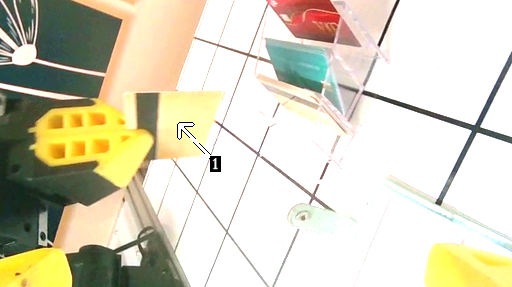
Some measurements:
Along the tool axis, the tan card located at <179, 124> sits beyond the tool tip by twelve centimetres.
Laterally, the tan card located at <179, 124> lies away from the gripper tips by four centimetres to the left.
